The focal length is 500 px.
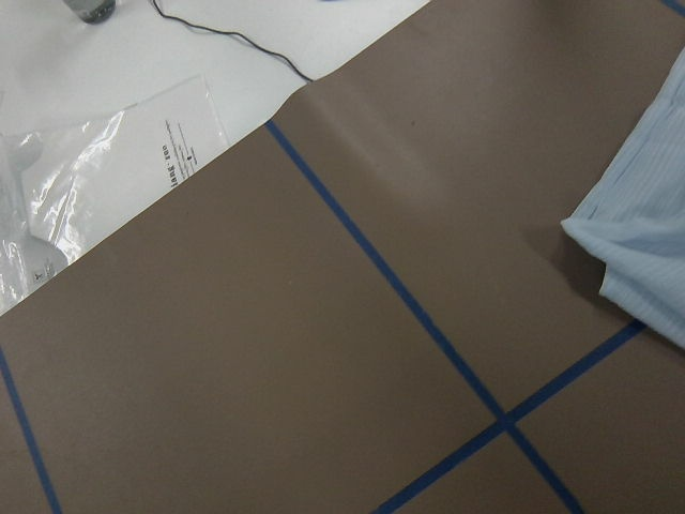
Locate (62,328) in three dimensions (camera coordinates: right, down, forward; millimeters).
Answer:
(-299, 73, 530)

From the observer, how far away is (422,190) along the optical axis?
19.15 inches

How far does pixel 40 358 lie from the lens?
1.713ft

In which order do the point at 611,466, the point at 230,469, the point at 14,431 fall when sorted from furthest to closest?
the point at 14,431
the point at 230,469
the point at 611,466

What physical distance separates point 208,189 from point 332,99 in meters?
0.170

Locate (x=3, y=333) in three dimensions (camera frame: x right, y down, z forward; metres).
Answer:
(-0.373, 0.081, 0.545)

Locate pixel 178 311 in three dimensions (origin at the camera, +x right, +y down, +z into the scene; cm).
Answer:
(-16.7, 5.2, 50.5)

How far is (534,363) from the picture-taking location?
408 millimetres

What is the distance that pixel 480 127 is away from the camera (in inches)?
19.66

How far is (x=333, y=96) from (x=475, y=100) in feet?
0.497

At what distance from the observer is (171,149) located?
0.635 metres

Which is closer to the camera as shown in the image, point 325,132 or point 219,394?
point 219,394

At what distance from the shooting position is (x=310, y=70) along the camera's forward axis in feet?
2.025

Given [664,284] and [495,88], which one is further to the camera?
[495,88]

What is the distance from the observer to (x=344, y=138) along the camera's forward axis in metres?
0.525

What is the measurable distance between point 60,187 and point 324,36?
1.316ft

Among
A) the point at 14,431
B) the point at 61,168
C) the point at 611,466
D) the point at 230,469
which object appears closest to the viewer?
the point at 611,466

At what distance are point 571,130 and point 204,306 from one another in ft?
1.302

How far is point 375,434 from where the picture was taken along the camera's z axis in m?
0.422

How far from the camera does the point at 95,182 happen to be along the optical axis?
648 millimetres

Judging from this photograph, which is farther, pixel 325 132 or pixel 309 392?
pixel 325 132

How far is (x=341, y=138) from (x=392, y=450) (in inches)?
12.20

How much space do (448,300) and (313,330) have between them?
12.8 centimetres
